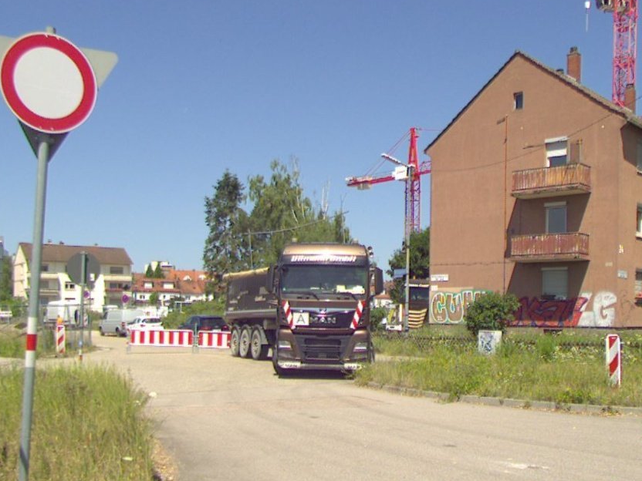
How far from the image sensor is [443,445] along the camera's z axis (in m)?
9.09

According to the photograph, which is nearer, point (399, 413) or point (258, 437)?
point (258, 437)

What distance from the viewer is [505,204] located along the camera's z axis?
1399 inches

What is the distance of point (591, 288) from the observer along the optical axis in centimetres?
3253

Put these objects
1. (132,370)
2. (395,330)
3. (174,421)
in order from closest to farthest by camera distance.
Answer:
1. (174,421)
2. (132,370)
3. (395,330)

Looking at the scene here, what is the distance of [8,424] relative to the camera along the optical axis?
567cm

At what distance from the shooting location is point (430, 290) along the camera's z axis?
37800 mm

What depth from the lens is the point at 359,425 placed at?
429 inches

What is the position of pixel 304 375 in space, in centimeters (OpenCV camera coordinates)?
(-43, 339, 1978)

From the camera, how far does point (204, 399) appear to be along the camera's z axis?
14.6m

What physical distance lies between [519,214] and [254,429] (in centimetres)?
2667

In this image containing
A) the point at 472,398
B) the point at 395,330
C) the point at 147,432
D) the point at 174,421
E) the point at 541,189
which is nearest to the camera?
the point at 147,432

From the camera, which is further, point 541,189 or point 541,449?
point 541,189

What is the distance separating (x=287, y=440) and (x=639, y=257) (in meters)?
28.2

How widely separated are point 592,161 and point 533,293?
5916 millimetres

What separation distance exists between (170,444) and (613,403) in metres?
7.46

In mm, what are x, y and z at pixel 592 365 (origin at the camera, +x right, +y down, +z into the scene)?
(5218, 2329, 14673)

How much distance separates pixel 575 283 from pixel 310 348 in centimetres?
1799

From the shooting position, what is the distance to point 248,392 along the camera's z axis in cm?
1567

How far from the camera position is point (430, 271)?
37884 mm

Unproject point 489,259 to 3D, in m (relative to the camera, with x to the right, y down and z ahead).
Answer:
(7.82, 0.89, 35.81)

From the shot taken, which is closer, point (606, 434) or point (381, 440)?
point (381, 440)

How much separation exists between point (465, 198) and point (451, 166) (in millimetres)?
1719
